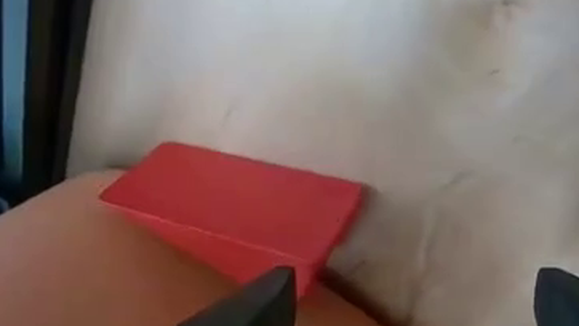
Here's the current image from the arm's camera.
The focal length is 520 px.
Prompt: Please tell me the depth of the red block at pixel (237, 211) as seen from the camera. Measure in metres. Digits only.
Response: 0.134

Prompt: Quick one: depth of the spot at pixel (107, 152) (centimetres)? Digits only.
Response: 17.8

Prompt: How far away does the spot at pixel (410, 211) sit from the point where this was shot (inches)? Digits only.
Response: 5.2

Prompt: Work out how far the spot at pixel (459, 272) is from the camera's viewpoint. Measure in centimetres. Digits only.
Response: 13.5

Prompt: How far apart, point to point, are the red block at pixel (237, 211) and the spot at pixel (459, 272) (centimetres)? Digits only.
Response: 6.2

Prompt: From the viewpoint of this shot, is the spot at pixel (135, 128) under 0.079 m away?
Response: no

